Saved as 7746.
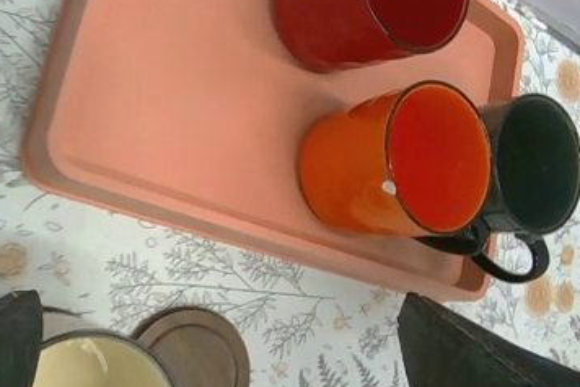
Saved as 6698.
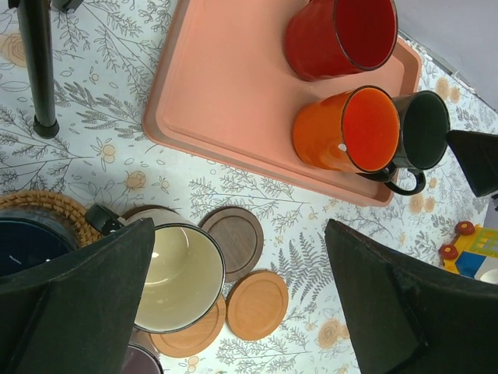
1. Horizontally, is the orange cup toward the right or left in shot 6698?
right
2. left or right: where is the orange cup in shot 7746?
right
